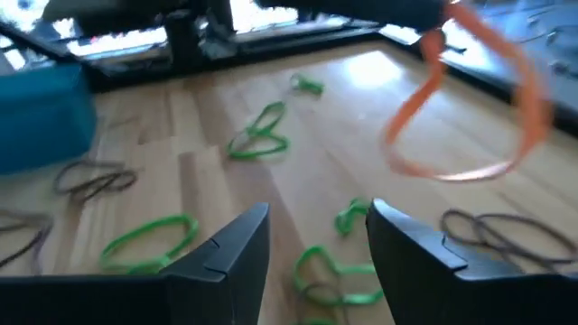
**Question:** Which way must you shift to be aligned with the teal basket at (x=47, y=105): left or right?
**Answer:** Left.

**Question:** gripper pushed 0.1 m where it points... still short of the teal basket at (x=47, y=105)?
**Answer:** Yep.

